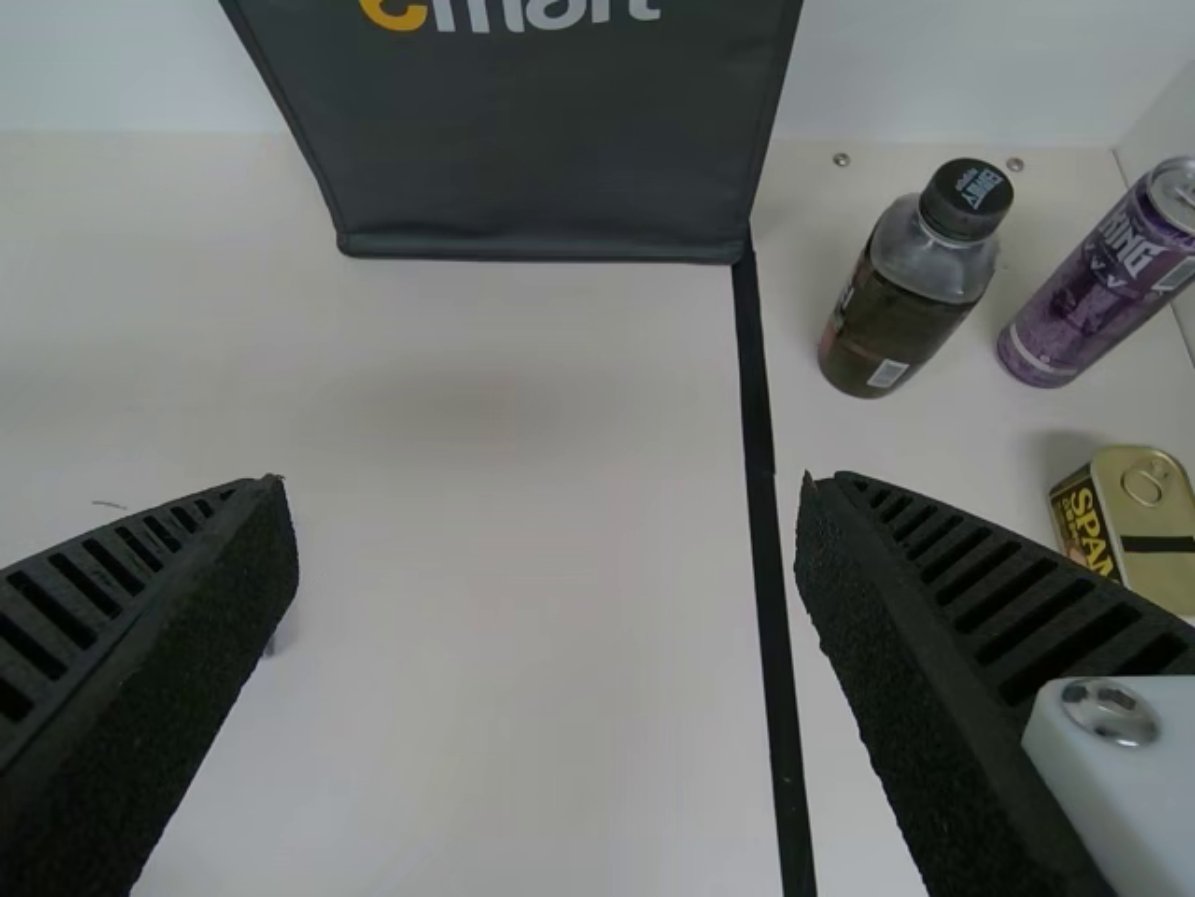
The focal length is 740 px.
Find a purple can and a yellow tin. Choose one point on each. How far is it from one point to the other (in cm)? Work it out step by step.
Purple can: at (1111, 281), depth ~ 41.1 cm
Yellow tin: at (1130, 524), depth ~ 41.3 cm
Offset in the image plane ~ 13.8 cm
Depth offset = 41.3 - 41.1 = 0.2 cm
Total distance = sqrt(offset in the image plane**2 + depth offset**2) = sqrt(13.8**2 + 0.2**2) = 13.8 cm
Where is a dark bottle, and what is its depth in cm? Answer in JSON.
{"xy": [910, 281], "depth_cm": 39.0}
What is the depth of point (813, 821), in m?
0.39
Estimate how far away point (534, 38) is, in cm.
38.7
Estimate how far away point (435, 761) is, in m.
0.40
